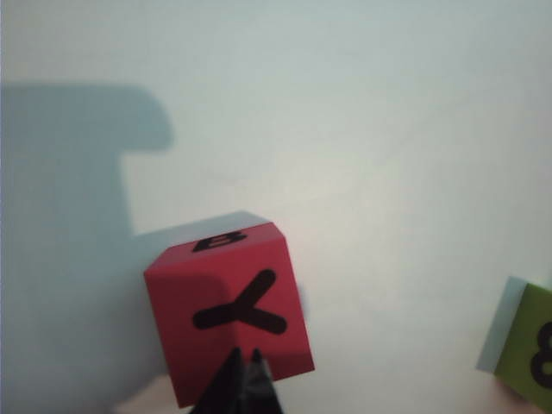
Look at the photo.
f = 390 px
### Were the photo printed and hung upside down on a wall, which of the lime green block @ column 523, row 368 or the red block @ column 222, row 291 would be seen nearer the floor?
A) the lime green block
B) the red block
B)

### If the red block @ column 222, row 291 and the lime green block @ column 523, row 368 were packed in a box in reverse order from how the photo shows them, which side would the lime green block @ column 523, row 368 be on, left or right?
A) right
B) left
B)

### To swap the places of the red block @ column 222, row 291 and the lime green block @ column 523, row 368, which way in the image must the lime green block @ column 523, row 368 move, left or right?
A) left
B) right
A)

